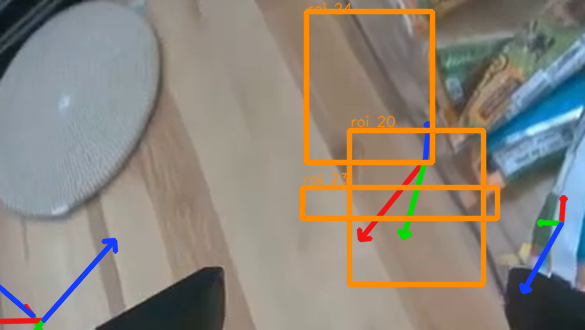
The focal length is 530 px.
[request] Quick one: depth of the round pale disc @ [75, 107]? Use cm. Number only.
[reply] 45
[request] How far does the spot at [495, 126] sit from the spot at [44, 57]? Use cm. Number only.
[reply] 41
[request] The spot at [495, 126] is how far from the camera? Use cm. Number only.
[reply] 25
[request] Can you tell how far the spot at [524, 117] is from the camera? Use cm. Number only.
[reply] 25
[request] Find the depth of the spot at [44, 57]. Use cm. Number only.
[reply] 49
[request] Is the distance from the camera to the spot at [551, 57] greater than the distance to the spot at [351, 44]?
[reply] no
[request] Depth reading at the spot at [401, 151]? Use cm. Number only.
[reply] 30
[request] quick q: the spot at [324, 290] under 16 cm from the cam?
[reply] no
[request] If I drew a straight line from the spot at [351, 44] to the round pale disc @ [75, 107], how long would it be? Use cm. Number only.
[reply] 24
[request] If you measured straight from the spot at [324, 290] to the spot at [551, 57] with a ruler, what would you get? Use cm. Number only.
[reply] 17
